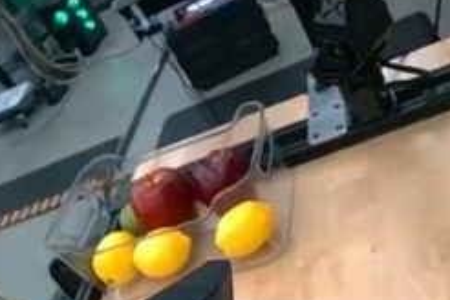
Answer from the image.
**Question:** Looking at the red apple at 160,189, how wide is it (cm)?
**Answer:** Roughly 7.0 centimetres.

